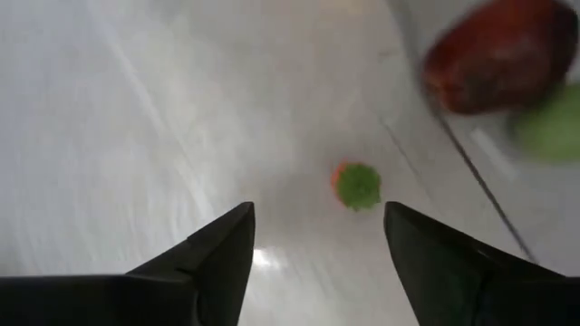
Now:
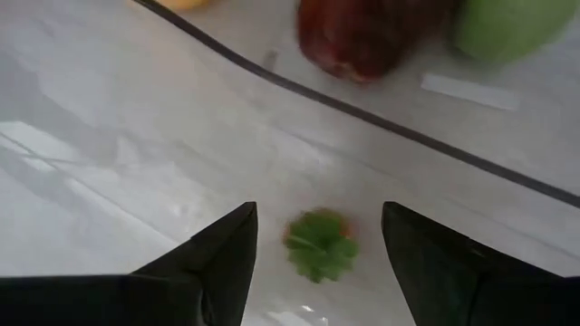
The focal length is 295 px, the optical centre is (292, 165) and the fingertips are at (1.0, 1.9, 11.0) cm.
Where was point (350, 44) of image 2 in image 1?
[461, 83]
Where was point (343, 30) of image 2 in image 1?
[465, 72]
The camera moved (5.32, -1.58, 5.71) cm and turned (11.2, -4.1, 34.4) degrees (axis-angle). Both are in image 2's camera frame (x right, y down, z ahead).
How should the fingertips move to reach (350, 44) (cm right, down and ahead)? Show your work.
Match in image 1: (461, 83)
Lens distortion: small
Corrected for the turn = (461, 83) rotated by (-11.2, 4.1, -34.4) degrees = (418, 54)
Parallax in x = 418 - 350 = 68 px
Pixels from centre = 418 - 292 = 126 px
Depth = (focal length · move right - pixels from centre · move ahead) / parallax = (295 · 5.32 - 126 · 5.71) / 68 = (1569.4 - 719.46) / 68 = 849.94 / 68 = 12.5 cm
Right of the camera = (x - centre x) · depth / focal length = (350 - 292) · 12.5 / 295 = 2.5 cm
Down from the camera = (y - centre y) · depth / focal length = (44 - 165) · 12.5 / 295 = -5.1 cm
Offset = (right, down, depth) - fingertips = (2.5, -5.1, 12.5) - (1.0, 1.9, 11.0) = (1.5, -7.0, 1.5) cm
Is that point where the fingertips would close? no
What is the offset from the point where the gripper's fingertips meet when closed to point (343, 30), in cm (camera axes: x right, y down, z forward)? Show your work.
Match in image 1: (465, 72)
Lens distortion: small
Corrected for the turn = (465, 72) rotated by (-11.2, 4.1, -34.4) degrees = (415, 44)
Parallax in x = 415 - 343 = 72 px
Pixels from centre = 415 - 292 = 123 px
Depth = (focal length · move right - pixels from centre · move ahead) / parallax = (295 · 5.32 - 123 · 5.71) / 72 = (1569.4 - 702.33) / 72 = 867.07 / 72 = 12.0 cm
Right of the camera = (x - centre x) · depth / focal length = (343 - 292) · 12.0 / 295 = 2.1 cm
Down from the camera = (y - centre y) · depth / focal length = (30 - 165) · 12.0 / 295 = -5.5 cm
Offset = (right, down, depth) - fingertips = (2.1, -5.5, 12.0) - (1.0, 1.9, 11.0) = (1.1, -7.4, 1.0) cm
Is that point where the fingertips would close? no
